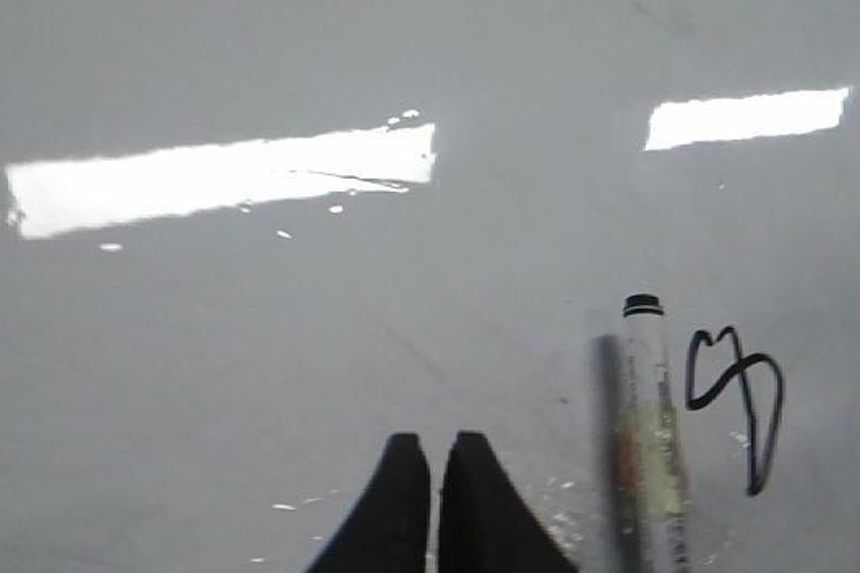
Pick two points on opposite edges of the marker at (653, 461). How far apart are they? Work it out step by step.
Real size ~ 1.8 cm
Edge pixels: (633, 464), (681, 458)
Size in the image = sqrt((681 - 633)**2 + (464 - 458)**2) = 48 px
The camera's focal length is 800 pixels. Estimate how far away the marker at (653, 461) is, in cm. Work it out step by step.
Distance from the camera = focal length * real size / size in the image = 800 * 1.8 / 48 = 30.0 cm
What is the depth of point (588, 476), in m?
0.299
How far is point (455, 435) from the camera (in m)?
0.281
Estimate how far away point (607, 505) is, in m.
0.299
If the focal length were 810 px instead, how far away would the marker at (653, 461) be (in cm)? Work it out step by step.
Distance from the camera = focal length * real size / size in the image = 810 * 1.8 / 48 = 30.4 cm
